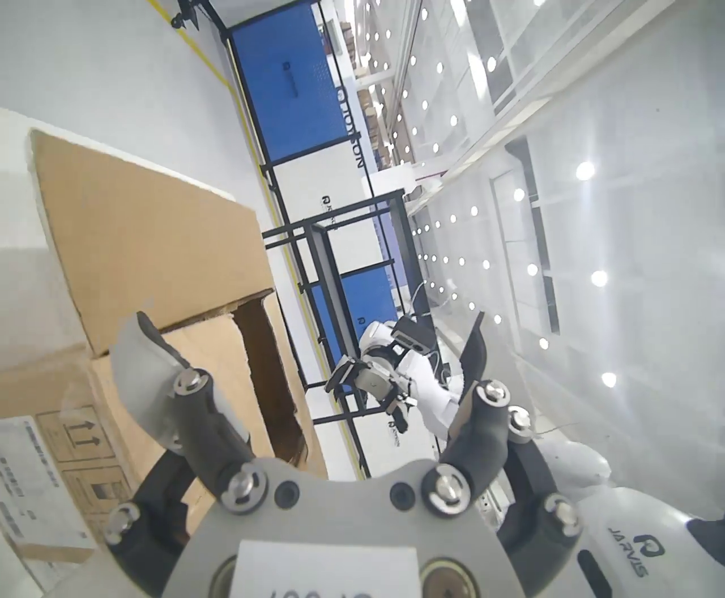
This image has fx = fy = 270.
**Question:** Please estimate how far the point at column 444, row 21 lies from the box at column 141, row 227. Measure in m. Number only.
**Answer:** 5.95

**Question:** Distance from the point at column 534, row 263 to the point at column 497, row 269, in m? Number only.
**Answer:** 0.66

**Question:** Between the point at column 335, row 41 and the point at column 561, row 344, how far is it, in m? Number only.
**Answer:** 5.71

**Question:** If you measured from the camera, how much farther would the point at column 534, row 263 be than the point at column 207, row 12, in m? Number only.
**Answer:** 2.45

